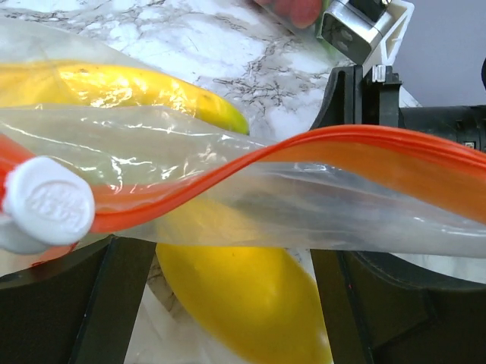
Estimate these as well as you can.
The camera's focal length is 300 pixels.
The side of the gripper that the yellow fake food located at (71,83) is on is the left.
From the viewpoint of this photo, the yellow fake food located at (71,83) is 14.4 centimeters away.
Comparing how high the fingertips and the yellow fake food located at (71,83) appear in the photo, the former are lower.
